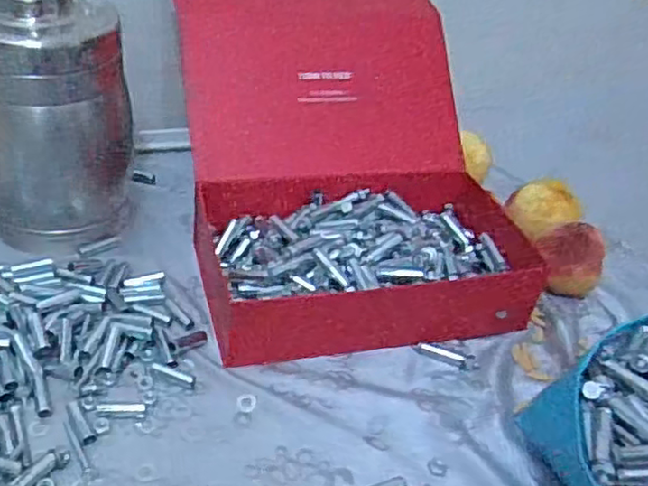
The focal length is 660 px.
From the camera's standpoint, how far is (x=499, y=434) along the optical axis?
541 millimetres

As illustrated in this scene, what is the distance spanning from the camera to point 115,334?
1.792 ft

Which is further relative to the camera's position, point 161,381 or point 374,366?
point 374,366

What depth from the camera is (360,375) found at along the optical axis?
574 mm

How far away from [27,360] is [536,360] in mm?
452

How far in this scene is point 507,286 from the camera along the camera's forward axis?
62.6cm

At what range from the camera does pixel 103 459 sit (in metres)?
0.467

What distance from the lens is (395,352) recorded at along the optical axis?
603mm

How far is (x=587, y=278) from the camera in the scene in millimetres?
665

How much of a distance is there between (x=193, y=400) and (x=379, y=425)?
15.3cm

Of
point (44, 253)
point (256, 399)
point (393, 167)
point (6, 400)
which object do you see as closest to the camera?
point (6, 400)

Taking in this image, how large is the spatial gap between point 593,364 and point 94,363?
1.275ft

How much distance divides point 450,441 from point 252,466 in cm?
16.2

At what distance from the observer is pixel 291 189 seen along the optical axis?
76.2 centimetres

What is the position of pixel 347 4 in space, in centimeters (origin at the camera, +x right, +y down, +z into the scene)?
(2.4, -26.9, 77.1)

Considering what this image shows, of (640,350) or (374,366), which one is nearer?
(640,350)

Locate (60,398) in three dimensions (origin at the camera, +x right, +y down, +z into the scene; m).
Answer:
(-0.213, 0.125, 0.503)

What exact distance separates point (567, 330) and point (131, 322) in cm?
41.5

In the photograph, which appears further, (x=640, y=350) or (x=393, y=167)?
(x=393, y=167)

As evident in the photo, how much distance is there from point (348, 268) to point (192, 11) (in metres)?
0.347

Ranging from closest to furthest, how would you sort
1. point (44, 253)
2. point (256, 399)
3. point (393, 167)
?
point (256, 399) → point (44, 253) → point (393, 167)

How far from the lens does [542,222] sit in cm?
73.6

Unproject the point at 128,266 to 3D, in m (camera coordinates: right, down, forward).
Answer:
(-0.197, 0.024, 0.644)
